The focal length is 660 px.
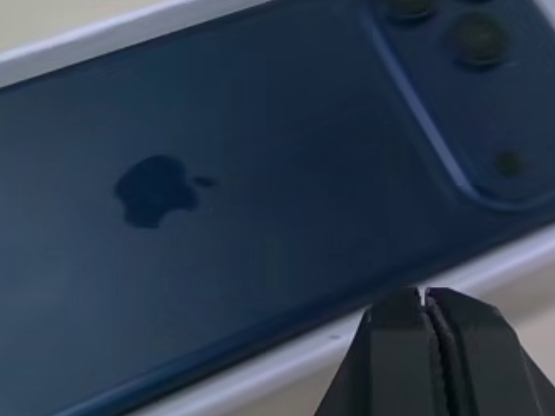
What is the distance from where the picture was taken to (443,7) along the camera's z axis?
0.161 metres

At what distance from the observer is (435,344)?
75mm

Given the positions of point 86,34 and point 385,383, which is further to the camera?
point 86,34

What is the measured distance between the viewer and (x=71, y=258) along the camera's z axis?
13.5 centimetres

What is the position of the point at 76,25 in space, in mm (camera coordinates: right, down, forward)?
(-52, -47, 185)

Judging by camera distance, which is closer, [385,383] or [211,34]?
[385,383]

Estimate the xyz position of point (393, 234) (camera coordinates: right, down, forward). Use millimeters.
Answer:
(24, 6, 136)

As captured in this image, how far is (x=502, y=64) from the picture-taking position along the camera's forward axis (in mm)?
153

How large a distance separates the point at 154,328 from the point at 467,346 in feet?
0.236

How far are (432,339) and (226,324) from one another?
0.059 m

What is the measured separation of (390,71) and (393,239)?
0.043 metres

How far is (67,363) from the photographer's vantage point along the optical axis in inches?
4.98

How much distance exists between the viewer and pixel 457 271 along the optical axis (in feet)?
0.454

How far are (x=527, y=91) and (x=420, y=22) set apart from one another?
3.1 cm

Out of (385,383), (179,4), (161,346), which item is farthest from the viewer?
(179,4)

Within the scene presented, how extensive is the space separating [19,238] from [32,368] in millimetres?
27

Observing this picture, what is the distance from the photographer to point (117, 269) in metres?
0.133

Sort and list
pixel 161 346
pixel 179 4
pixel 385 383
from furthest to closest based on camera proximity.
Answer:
pixel 179 4, pixel 161 346, pixel 385 383

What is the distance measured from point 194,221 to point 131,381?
3.4 cm

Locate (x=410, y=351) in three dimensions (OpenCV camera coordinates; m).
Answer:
(0.015, 0.016, 0.073)

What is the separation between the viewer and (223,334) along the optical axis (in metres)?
0.127

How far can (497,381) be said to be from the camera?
2.63 inches
